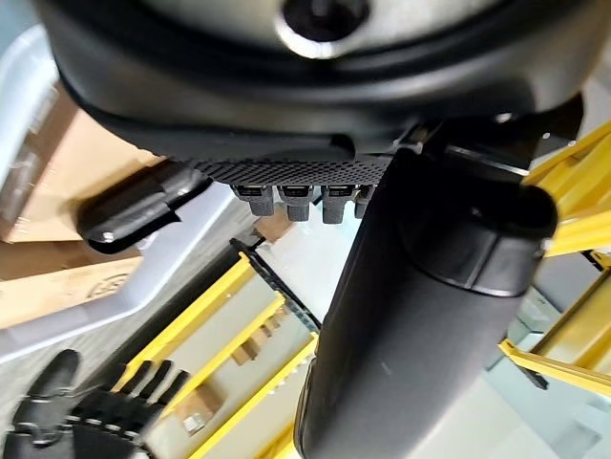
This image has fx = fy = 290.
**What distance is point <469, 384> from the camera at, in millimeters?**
Somewhere near 61 millimeters.

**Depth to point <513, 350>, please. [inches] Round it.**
I'd say 35 inches.

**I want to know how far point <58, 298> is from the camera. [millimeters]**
518 millimeters or so.

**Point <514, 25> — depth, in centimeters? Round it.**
It's roughly 3 centimeters from the lens.

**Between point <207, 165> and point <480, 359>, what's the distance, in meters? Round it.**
Best guess: 0.08 meters.

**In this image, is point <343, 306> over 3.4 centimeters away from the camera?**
yes

